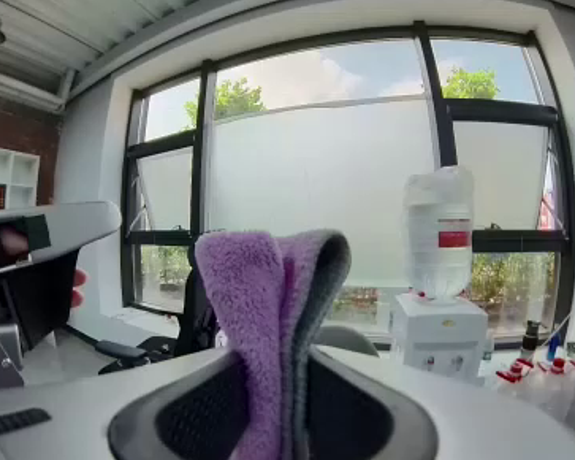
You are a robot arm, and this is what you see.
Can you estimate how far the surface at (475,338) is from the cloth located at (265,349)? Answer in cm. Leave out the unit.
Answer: 93
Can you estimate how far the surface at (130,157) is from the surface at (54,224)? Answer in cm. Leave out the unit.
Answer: 236
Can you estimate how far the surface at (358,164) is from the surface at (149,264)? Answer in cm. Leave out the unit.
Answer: 188
